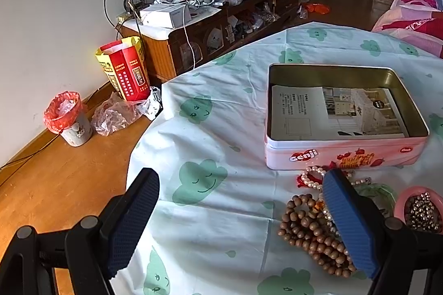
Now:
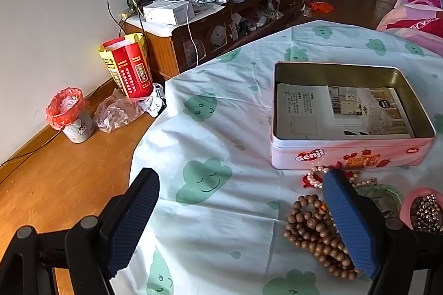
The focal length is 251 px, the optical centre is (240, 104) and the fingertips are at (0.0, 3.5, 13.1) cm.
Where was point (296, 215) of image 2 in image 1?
[289, 214]
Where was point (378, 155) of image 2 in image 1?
[372, 154]
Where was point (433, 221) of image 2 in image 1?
[427, 220]
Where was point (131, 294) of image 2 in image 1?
[129, 294]
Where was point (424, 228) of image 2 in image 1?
[419, 226]
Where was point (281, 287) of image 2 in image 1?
[276, 285]
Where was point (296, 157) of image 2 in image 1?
[290, 158]
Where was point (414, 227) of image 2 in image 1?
[409, 226]
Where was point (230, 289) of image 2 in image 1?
[226, 288]
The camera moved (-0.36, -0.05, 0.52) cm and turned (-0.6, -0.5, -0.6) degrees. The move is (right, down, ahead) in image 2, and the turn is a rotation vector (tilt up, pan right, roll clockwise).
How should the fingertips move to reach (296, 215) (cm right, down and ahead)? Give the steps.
In image 1: (289, 214)
Lens distortion: too large to triangulate
Estimated depth ≈ 20.3 cm
Right of the camera ≈ 5.0 cm
Down from the camera ≈ 9.8 cm
Offset = (right, down, depth) − fingertips = (5.0, 9.8, 20.3) − (0.0, 3.5, 13.1) = (5.0, 6.3, 7.2) cm
Between the fingers? no
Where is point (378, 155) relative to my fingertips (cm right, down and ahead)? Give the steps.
In image 1: (372, 154)
Lens distortion: too large to triangulate
Estimated depth ≈ 24.1 cm
Right of the camera ≈ 15.2 cm
Down from the camera ≈ 5.6 cm
Offset = (right, down, depth) − fingertips = (15.2, 5.6, 24.1) − (0.0, 3.5, 13.1) = (15.2, 2.1, 11.0) cm
Between the fingers? no
